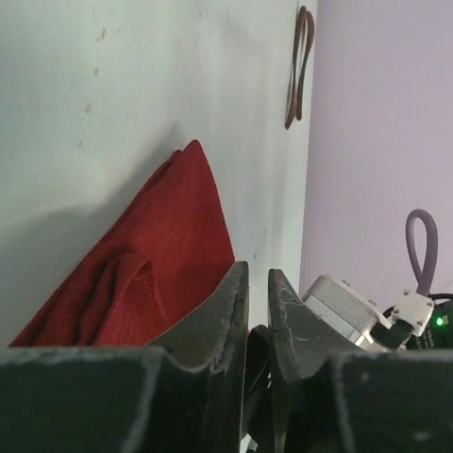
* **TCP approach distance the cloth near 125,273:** 0.5 cm.
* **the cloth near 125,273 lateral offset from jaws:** 5.1 cm left.
